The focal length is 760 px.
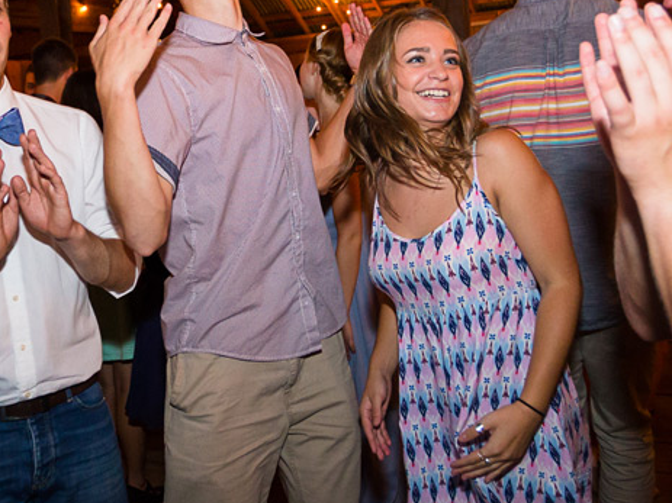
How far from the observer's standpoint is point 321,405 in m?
2.23

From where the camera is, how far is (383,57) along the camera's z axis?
223 centimetres

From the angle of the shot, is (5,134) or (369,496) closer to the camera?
(5,134)

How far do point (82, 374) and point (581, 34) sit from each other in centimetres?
216

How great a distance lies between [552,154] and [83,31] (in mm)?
7892

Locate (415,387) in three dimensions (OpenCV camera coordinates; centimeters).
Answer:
(21, 36, 215)

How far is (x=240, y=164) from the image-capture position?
82.8 inches

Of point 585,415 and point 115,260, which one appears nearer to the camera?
point 115,260

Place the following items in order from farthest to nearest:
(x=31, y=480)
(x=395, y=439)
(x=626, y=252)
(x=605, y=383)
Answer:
(x=395, y=439)
(x=605, y=383)
(x=31, y=480)
(x=626, y=252)

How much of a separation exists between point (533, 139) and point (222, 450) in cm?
163

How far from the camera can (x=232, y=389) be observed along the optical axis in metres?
2.07

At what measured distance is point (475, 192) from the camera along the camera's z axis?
2029 mm

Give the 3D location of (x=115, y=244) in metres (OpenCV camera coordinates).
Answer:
(-0.64, -0.02, 2.14)

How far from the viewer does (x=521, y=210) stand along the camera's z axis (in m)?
2.00

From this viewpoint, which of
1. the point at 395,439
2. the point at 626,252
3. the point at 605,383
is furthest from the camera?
the point at 395,439

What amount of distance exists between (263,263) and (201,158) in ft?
1.11

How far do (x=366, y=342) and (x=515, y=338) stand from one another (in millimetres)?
1305

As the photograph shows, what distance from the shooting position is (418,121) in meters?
2.14

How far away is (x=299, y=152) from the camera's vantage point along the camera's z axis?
2264mm

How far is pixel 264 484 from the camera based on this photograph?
2.18 m

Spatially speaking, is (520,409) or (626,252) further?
(520,409)

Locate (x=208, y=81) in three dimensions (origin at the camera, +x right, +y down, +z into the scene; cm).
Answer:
(-36, -48, 209)

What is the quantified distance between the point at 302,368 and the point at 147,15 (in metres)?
1.07
